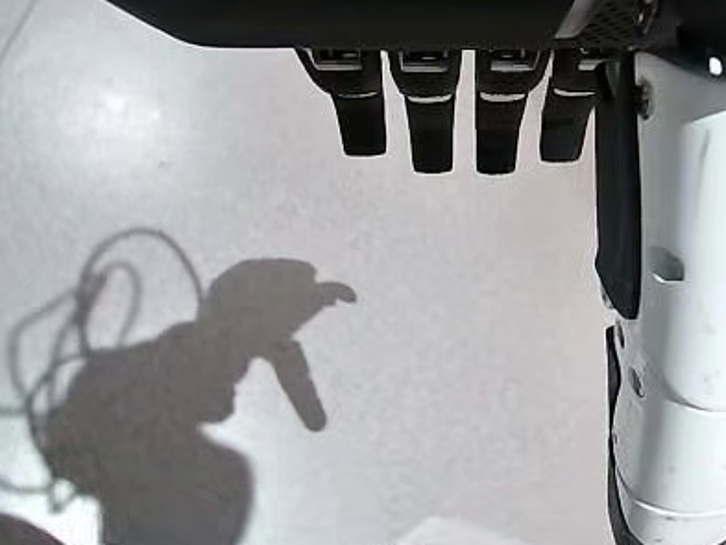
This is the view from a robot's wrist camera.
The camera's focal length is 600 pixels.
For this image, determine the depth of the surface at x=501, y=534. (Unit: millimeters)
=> roughly 598 mm
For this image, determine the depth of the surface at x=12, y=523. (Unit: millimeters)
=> roughly 518 mm
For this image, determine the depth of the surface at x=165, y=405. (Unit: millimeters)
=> roughly 562 mm
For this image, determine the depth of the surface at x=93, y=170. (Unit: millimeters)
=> roughly 594 mm
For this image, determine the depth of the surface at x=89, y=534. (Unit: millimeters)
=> roughly 527 mm
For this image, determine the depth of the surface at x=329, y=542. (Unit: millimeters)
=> roughly 564 mm
